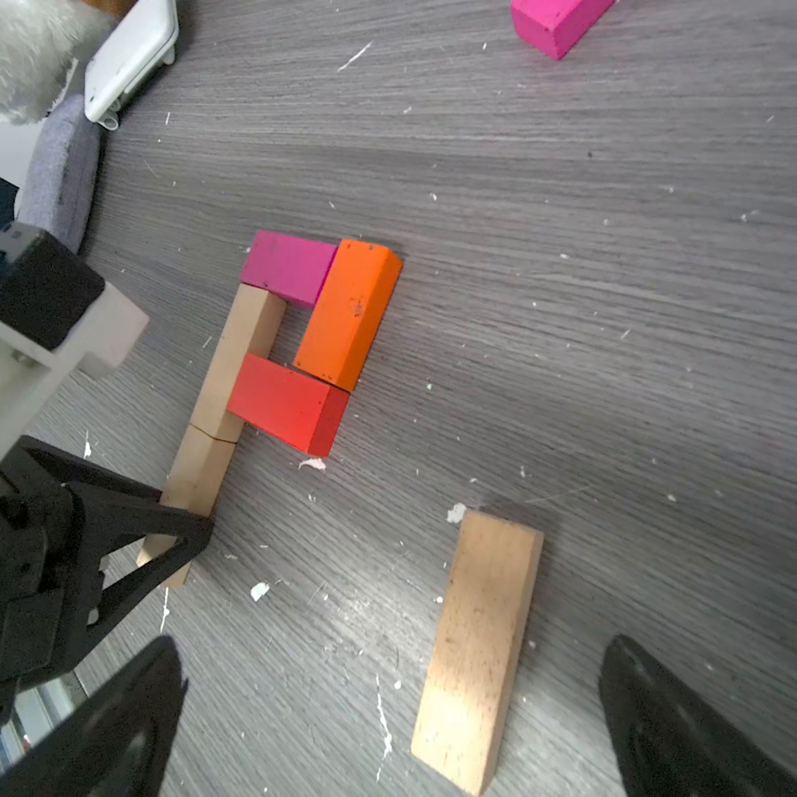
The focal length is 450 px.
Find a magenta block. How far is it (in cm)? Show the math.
Position in the image: (291, 265)
Edge pixels: (276, 295), (298, 237)
Apparent size = √((298 − 276)² + (295 − 237)²) = 62 px
Physical size ≈ 2.9 cm
Distance from the camera = focal length × physical size ÷ apparent size = 450 × 2.9 ÷ 62 = 21.0 cm
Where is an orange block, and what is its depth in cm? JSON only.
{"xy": [351, 314], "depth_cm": 19.4}
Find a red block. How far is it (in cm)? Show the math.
Position in the image: (287, 408)
Edge pixels: (273, 435), (301, 371)
Apparent size = √((301 − 273)² + (435 − 371)²) = 70 px
Physical size ≈ 3.0 cm
Distance from the camera = focal length × physical size ÷ apparent size = 450 × 3.0 ÷ 70 = 19.3 cm
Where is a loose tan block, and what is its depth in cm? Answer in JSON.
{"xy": [482, 641], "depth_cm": 13.8}
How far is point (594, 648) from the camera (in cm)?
13.5
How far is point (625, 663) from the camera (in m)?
0.09
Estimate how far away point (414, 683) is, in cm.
16.2
